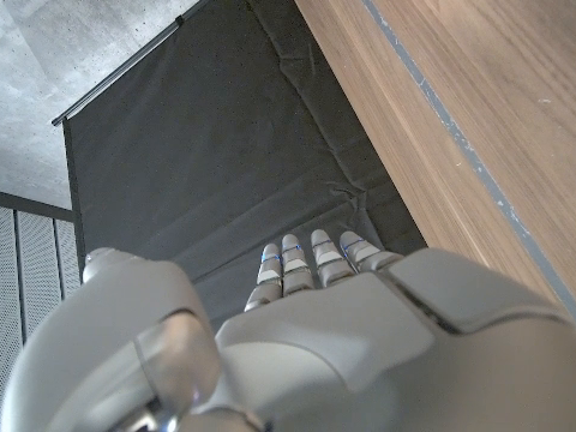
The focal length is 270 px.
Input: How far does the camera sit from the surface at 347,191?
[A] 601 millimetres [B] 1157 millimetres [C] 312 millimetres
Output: [A]
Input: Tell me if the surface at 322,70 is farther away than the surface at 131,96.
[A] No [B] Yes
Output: [A]
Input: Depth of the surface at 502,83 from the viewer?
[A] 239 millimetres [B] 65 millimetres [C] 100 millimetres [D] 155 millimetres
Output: [A]
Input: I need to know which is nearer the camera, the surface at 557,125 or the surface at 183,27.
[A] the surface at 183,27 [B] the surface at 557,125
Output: [B]
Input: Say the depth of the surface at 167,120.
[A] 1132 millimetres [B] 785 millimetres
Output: [B]
